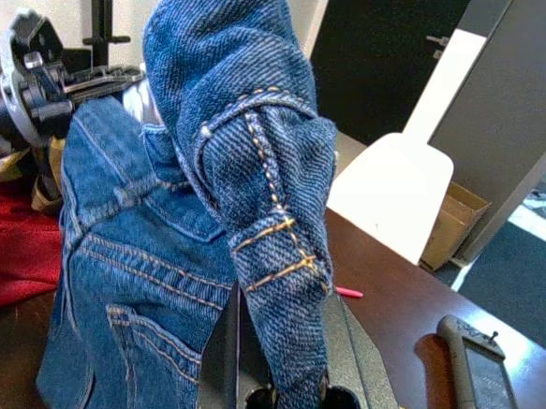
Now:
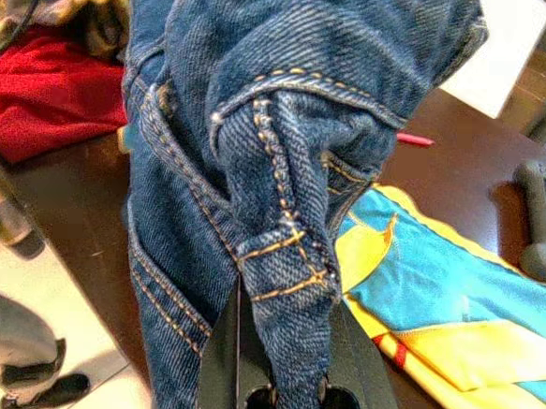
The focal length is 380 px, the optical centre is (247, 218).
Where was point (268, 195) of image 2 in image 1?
moved
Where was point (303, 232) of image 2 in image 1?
moved
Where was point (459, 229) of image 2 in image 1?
hidden
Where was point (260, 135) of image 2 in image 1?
moved
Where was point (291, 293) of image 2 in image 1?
moved
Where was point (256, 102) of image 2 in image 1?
moved
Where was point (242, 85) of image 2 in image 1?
moved
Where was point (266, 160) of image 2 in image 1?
moved
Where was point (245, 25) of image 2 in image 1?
moved
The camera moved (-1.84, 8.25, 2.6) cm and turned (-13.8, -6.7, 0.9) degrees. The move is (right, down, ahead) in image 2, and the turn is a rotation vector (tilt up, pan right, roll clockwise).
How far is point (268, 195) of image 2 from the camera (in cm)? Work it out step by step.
Same point in image 1: it moved, so can't triangulate
Depth ≈ 6.7 cm
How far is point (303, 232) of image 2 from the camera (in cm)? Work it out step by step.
Same point in image 1: it moved, so can't triangulate
Depth ≈ 6.5 cm
